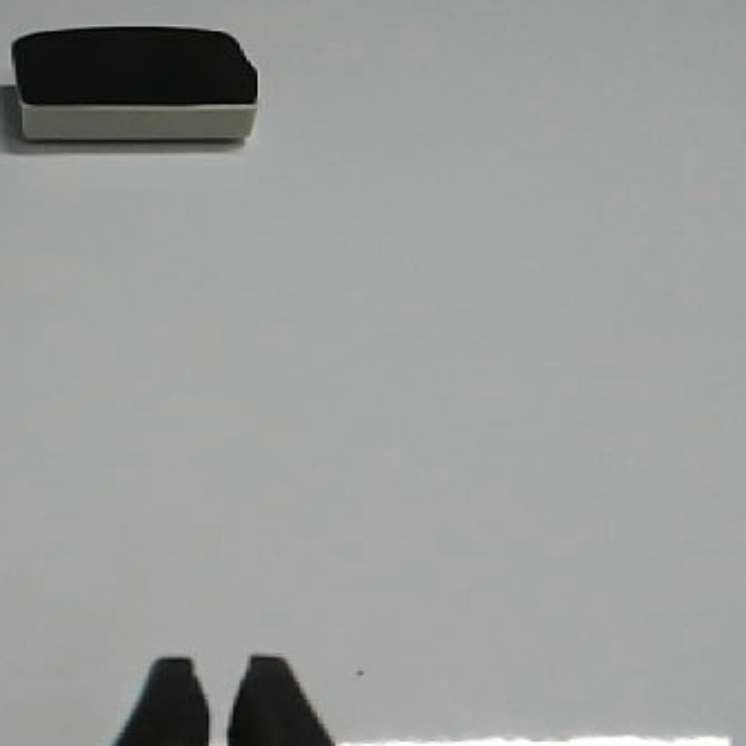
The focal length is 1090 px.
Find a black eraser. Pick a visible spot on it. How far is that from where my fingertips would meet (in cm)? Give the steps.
Where the fingertips would meet: at (219, 735), depth ≈ 11.6 cm
Black eraser: at (134, 85), depth ≈ 48.1 cm
Ahead = object depth - fingertip depth = 48.1 - 11.6 = 36.5 cm
Right of the fingertips ≈ -3.9 cm
Down from the fingertips ≈ -18.2 cm
Total distance = √(ahead² + right² + down²) = √(36.5² + (-3.9)² + (-18.2)²) = 41.0 cm
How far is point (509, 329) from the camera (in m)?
0.45
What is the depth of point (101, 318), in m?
0.43
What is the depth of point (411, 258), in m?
0.47
